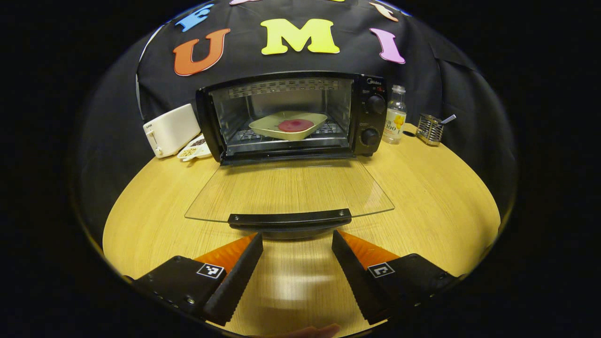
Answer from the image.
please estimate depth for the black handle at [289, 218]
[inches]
Approximately 5.8 inches.

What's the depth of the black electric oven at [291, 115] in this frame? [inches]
Approximately 14.0 inches.

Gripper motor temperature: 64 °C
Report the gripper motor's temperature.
64 °C

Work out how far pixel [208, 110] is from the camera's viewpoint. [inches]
Approximately 8.1 inches.

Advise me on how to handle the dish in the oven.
Grip it firmly by the rim and keep it level as you slide it out, so that what's in it doesn't fall.

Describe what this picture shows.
A two-jawed gripper faces an open black toaster oven with a pale dish holding something reddish inside, on a wooden table with a bottle and a metal cup nearby and colourful letters on a dark backdrop.

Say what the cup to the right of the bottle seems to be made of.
Metal, probably wire mesh

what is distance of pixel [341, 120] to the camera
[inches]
Approximately 10.9 inches.

